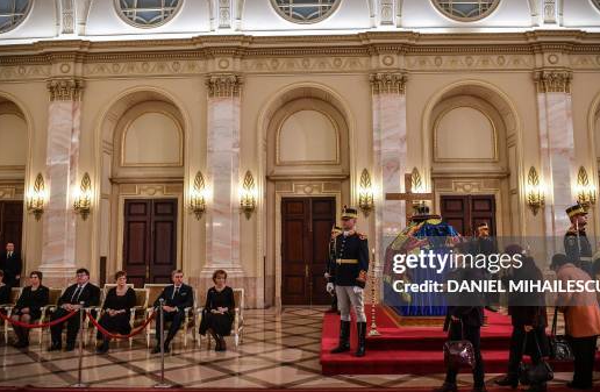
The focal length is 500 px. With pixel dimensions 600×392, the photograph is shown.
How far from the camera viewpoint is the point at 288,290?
42.9 ft

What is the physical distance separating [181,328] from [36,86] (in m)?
8.21

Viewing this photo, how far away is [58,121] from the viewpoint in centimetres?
1287

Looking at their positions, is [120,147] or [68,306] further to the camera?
[120,147]

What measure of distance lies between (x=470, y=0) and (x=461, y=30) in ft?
3.45

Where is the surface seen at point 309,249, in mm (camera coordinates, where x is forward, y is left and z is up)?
(13185, -267, -1417)

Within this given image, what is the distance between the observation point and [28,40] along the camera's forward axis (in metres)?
13.5

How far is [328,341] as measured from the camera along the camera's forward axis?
286 inches

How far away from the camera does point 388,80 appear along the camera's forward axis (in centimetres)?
1242

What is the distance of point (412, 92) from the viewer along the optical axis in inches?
496

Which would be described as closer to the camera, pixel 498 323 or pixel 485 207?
pixel 498 323

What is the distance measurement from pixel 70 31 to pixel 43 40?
683 millimetres

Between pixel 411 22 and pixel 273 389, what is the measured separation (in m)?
10.6

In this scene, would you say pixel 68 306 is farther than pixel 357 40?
No

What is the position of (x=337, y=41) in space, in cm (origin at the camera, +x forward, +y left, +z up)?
(1259, -96, 393)

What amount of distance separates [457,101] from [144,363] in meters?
10.2

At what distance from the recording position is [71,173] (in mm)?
12751

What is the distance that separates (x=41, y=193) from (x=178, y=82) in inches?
176

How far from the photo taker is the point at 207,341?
840 cm

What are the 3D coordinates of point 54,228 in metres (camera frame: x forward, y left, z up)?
(12.53, 6.09, -0.81)

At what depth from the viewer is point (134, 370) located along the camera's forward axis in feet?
21.3
